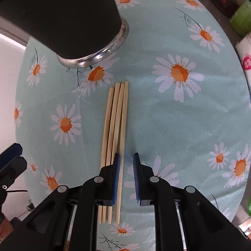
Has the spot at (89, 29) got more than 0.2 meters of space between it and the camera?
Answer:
No
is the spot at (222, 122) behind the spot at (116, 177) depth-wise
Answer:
Yes
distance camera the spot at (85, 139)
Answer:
About 0.138 meters.
